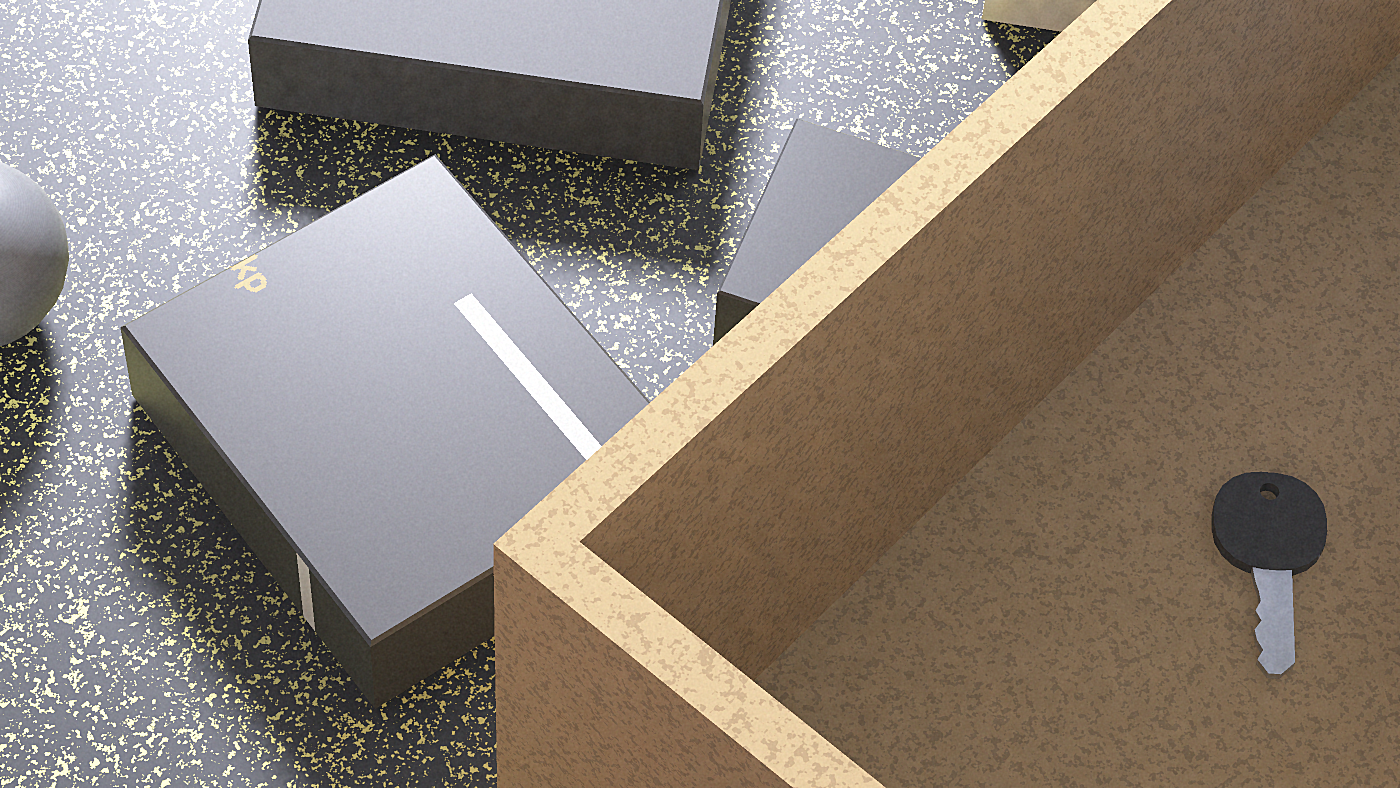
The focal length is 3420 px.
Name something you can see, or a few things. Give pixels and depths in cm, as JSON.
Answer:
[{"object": "key", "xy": [1270, 551], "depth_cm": 69.6}]

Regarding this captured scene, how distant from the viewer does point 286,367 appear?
2.251ft

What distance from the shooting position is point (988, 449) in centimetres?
70.8

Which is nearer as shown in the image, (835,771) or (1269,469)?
(835,771)

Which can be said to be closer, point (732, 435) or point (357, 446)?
point (732, 435)

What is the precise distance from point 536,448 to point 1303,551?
0.158m

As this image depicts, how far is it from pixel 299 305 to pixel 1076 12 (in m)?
0.195

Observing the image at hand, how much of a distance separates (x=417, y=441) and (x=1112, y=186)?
5.73 inches

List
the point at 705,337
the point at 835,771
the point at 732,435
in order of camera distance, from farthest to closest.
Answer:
the point at 705,337 > the point at 732,435 > the point at 835,771

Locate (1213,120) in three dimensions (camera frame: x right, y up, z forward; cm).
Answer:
(10.4, 5.5, 69.3)

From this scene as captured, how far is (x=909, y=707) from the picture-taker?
676 mm

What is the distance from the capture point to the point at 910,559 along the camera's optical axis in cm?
69.5

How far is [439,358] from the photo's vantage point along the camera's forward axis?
689mm

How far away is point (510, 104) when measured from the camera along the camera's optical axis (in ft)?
2.430

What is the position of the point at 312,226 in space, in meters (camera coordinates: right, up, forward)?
(-0.080, 0.035, 0.706)

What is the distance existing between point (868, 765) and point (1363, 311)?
6.15 inches

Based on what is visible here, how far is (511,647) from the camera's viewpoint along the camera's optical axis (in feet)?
1.901

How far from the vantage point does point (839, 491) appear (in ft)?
2.125
